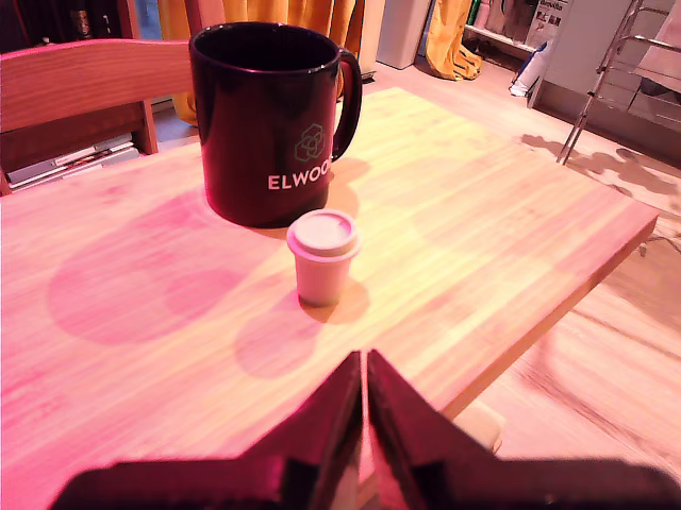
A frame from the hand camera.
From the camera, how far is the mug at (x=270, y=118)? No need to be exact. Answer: 250 mm
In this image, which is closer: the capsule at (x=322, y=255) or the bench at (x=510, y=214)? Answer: the capsule
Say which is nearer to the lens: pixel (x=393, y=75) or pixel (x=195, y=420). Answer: pixel (x=195, y=420)
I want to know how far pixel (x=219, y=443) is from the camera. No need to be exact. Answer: 191 mm
